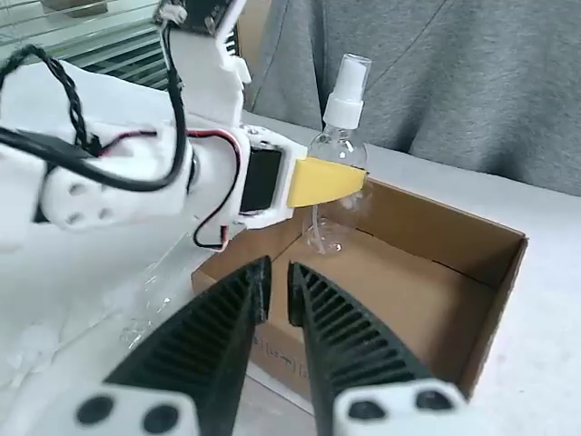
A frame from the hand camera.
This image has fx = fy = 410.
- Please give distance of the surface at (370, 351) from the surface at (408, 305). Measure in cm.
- Close to 22.9 cm.
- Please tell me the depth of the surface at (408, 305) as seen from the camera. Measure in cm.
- Depth: 30.9 cm.
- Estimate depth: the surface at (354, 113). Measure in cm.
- Somewhere near 27.3 cm.
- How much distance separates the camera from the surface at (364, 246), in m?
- The depth is 0.355 m.
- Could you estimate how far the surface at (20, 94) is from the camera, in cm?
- Looks like 56.4 cm.
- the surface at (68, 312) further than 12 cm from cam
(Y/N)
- Y
